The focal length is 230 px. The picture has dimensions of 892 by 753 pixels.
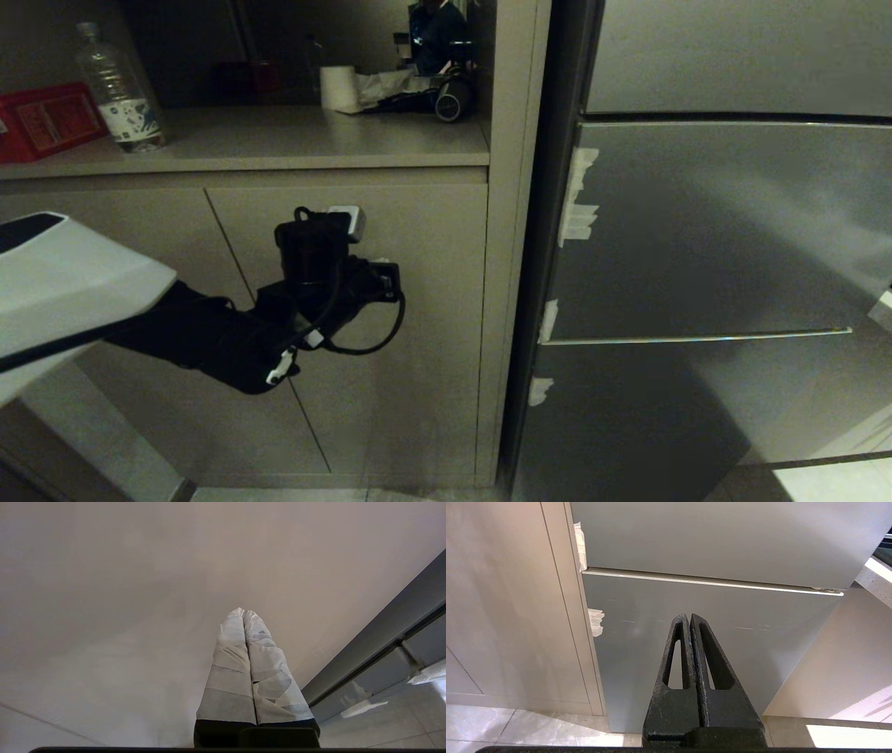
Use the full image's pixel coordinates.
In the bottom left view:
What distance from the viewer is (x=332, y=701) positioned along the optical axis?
483 millimetres

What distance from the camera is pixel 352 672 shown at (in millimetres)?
408
